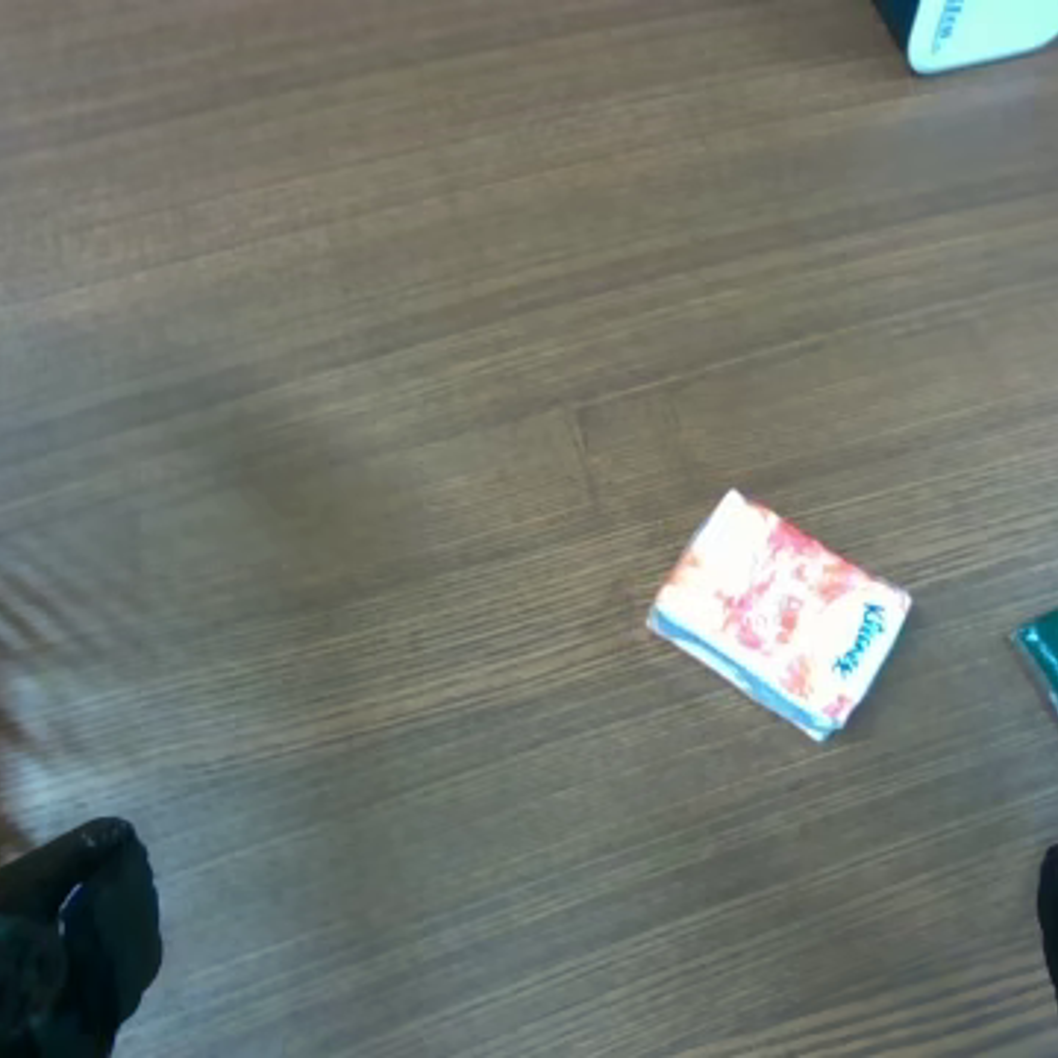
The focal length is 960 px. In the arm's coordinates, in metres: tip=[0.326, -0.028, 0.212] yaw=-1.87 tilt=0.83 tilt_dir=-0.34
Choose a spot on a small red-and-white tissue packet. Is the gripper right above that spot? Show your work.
Small red-and-white tissue packet: at (771, 606)
Spot straight below the gripper: (576, 891)
Error right in the image ≈ 0.061 m
Error up in the image ≈ 0.089 m
Image right, in the arm's axes = (cos(yaw), sin(yaw)) = (cos(-1.87), sin(-1.87)) = (-0.295, -0.956)
Image up, in the arm's axes = (-sin(yaw), cos(yaw)) = (0.956, -0.295)
Move = error right × image right + error up × image up = 0.061 × (-0.295, -0.956) + 0.089 × (0.956, -0.295) = (0.067, -0.085) m
New position = tip + move = (0.326, -0.028) + (0.067, -0.085) = (0.393, -0.113) m
Length of the move = √(0.067² + (-0.085)²) = 0.108 m
Lined up (within 0.02 m)? 0.108 ≥ 0.02, so no
